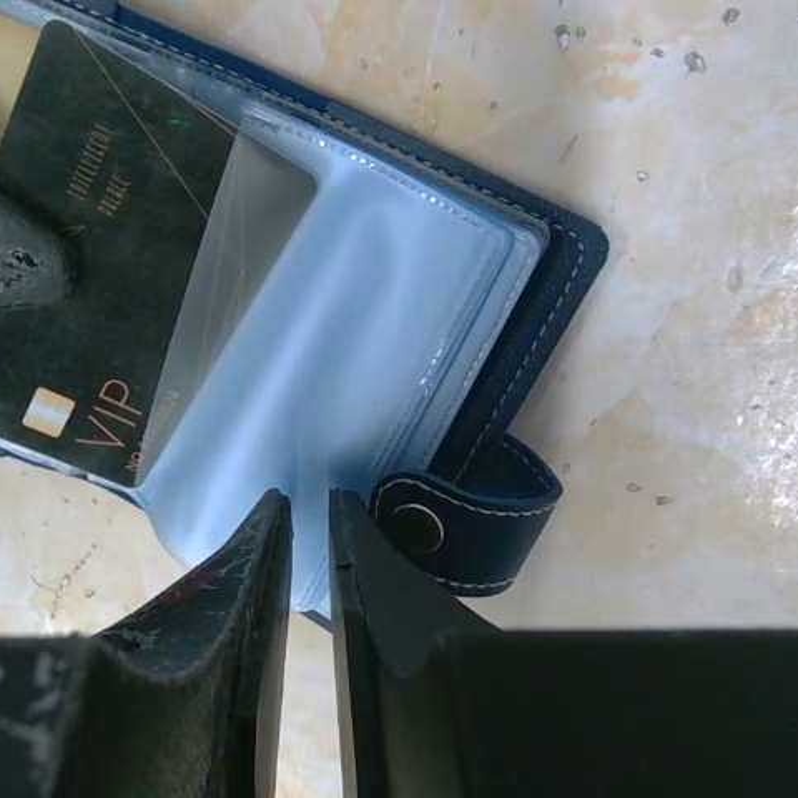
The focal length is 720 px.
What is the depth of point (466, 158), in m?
0.13
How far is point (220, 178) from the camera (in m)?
0.14
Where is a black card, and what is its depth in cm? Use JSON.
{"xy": [112, 153], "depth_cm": 13.5}
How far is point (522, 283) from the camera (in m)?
0.12
